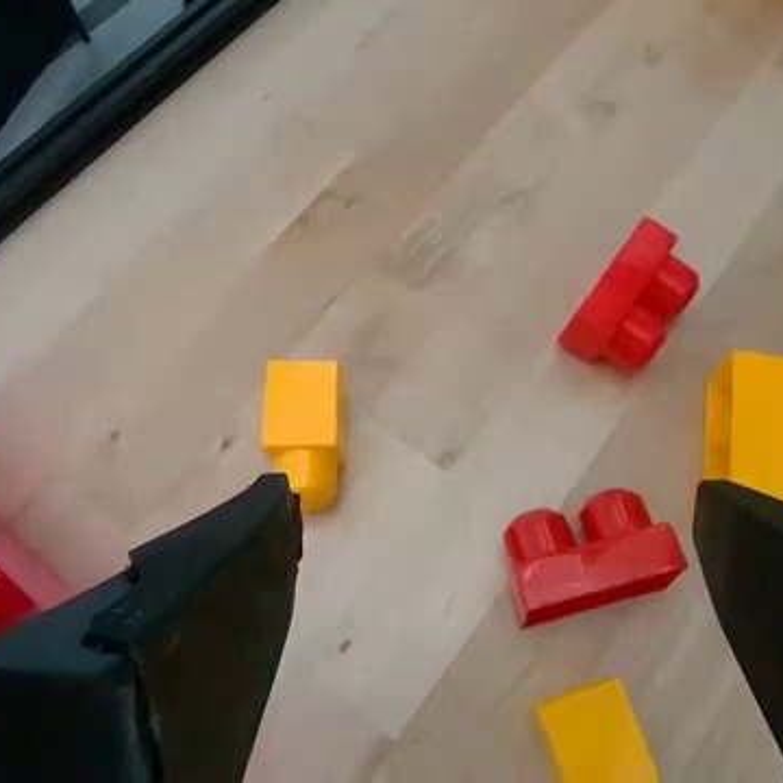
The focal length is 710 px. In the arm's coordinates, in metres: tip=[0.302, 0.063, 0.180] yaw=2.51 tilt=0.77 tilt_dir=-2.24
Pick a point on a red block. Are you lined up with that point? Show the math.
Red block: at (592, 553)
Where the gripper would land if lowered vertically: (440, 641)
Gap right in the picture ≈ 0.057 m
Gap up in the picture ≈ 0.029 m
Picture right, in the arm's axes = (cos(yaw), sin(yaw)) = (cos(2.51), sin(2.51)) = (-0.807, 0.590)
Picture up, in the arm's axes = (-sin(yaw), cos(yaw)) = (-0.590, -0.807)
Move = gap right * picture right + gap up * picture up = 0.057 * (-0.807, 0.590) + 0.029 * (-0.590, -0.807) = (-0.063, 0.010) m
Goal = tip + move = (0.302, 0.063) + (-0.063, 0.010) = (0.239, 0.073) m
Length of the move = sqrt((-0.063)^2 + 0.010^2) = 0.064 m
Lined up (within 0.02 m)? 0.064 >= 0.02, so no
